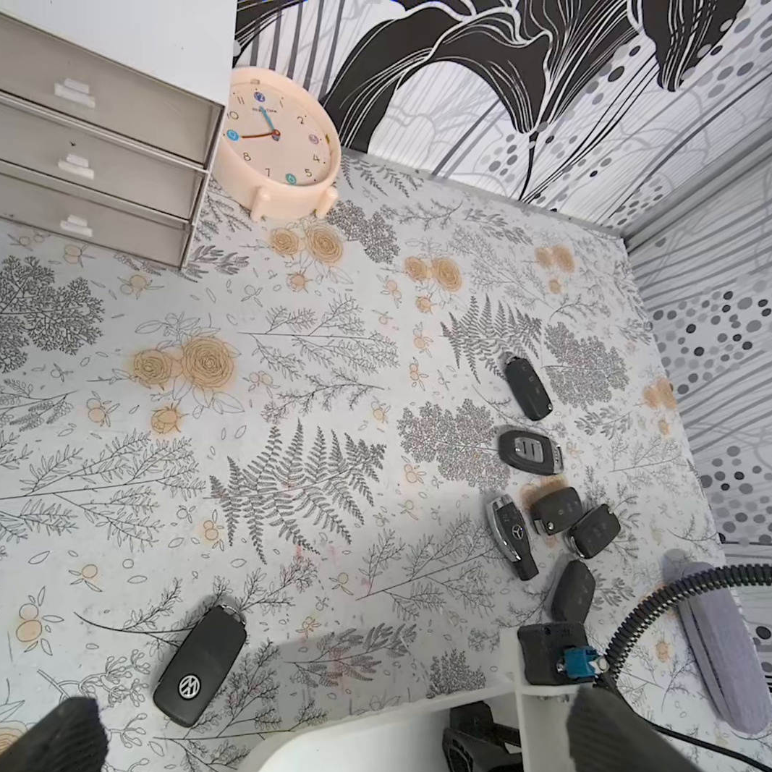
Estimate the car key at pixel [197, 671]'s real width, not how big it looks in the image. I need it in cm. 3.4 cm
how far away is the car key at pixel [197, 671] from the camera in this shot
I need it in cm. 30.2 cm
